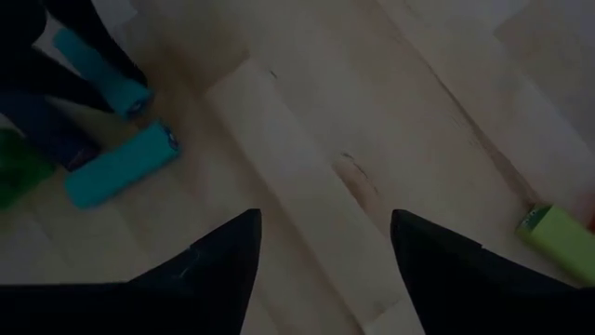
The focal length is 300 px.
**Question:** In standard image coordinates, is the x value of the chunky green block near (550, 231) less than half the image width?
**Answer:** no

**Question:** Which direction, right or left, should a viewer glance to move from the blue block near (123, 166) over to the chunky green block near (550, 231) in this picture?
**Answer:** right

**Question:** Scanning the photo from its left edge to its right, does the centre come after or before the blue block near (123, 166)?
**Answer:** after

